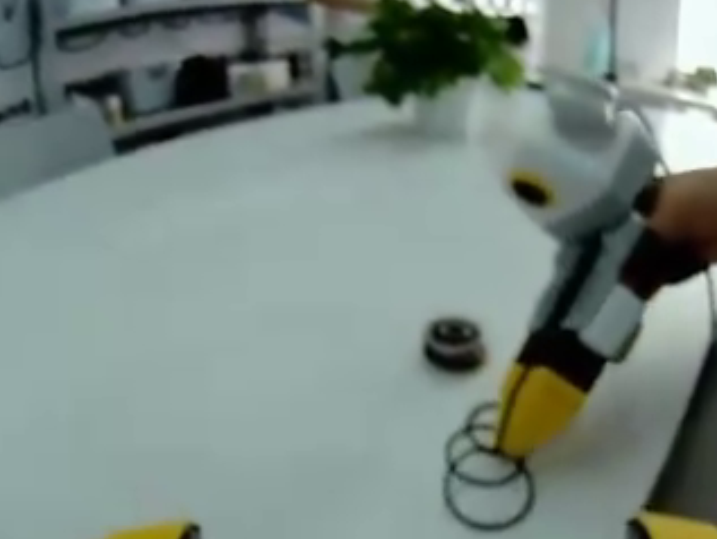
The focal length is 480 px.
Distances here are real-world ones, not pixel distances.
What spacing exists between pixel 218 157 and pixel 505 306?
0.715 m

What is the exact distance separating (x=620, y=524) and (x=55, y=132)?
4.532ft

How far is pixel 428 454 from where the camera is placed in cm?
24.3

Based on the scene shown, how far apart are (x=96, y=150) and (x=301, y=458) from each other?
1.217 metres

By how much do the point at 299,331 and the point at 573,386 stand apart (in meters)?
0.210

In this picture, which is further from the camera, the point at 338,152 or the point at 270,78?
the point at 270,78

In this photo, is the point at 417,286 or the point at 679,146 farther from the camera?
the point at 679,146

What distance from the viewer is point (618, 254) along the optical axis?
8.14 inches

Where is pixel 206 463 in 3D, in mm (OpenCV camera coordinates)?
(-86, 106, 244)

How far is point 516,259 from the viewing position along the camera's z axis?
445 millimetres

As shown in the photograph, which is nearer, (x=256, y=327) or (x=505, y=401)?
(x=505, y=401)

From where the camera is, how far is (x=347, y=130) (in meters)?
1.063

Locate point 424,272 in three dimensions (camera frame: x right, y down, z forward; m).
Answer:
(0.059, 0.003, 0.429)

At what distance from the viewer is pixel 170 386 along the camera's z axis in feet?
1.002

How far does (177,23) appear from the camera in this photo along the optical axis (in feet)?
7.831

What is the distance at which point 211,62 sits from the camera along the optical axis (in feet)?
7.086

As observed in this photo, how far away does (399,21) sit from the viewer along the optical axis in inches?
34.43

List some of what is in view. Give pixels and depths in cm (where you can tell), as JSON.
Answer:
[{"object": "rings", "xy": [482, 478]}, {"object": "plant", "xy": [435, 39], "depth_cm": 83.0}]
